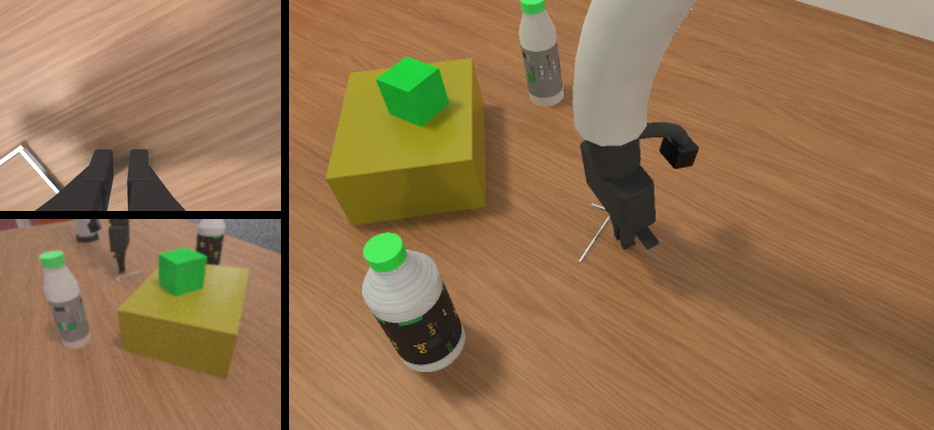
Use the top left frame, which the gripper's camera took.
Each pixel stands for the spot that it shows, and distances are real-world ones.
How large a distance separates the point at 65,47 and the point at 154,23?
0.117 ft

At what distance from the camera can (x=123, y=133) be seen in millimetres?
110

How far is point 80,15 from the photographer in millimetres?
98

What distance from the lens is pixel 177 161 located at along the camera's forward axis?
0.113m

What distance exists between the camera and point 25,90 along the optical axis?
0.346 feet

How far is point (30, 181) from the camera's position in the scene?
0.381 ft

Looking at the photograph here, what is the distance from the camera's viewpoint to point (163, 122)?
4.26 inches

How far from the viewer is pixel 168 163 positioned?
0.113m

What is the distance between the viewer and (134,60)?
0.334 feet

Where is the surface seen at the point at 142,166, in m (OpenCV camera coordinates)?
(0.001, 0.023, 0.097)

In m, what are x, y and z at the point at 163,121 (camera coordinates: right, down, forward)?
(0.010, 0.006, 0.108)

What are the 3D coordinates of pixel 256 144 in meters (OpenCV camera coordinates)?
(0.049, 0.017, 0.110)

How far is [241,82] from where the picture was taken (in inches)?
4.07
